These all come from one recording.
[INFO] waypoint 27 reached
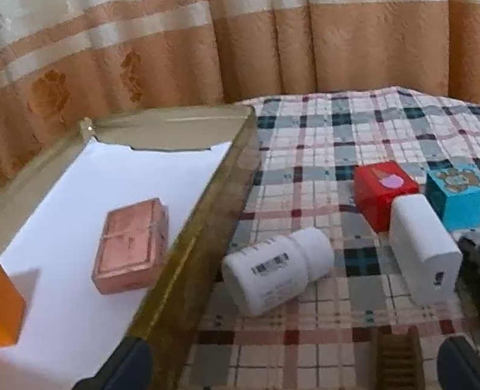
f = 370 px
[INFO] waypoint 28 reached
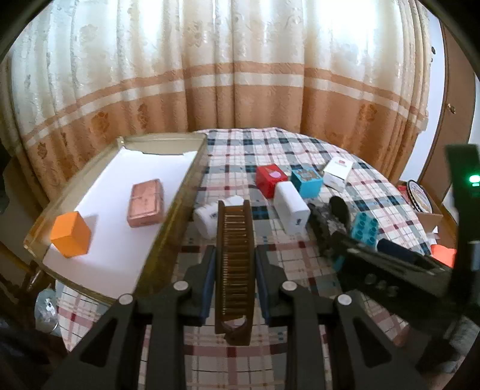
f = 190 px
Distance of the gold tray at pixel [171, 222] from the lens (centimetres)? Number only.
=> 16.1
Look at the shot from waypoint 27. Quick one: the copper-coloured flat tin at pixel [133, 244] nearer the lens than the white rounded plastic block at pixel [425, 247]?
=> No.
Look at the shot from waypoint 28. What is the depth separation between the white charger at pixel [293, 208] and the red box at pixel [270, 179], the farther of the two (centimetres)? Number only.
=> 5.0
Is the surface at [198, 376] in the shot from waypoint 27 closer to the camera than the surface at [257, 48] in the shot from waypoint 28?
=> Yes.
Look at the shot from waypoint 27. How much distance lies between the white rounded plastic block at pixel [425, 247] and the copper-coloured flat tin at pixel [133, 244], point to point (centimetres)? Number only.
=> 16.8
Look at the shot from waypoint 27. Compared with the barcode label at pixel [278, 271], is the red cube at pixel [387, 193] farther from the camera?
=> Yes.
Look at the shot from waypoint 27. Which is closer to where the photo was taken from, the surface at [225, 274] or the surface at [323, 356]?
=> surface at [323, 356]
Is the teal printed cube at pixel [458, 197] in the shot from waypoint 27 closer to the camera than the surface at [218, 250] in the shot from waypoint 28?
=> No.
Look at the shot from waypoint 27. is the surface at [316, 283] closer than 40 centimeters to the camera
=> Yes.
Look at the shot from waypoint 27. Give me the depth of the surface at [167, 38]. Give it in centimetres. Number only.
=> 52.7
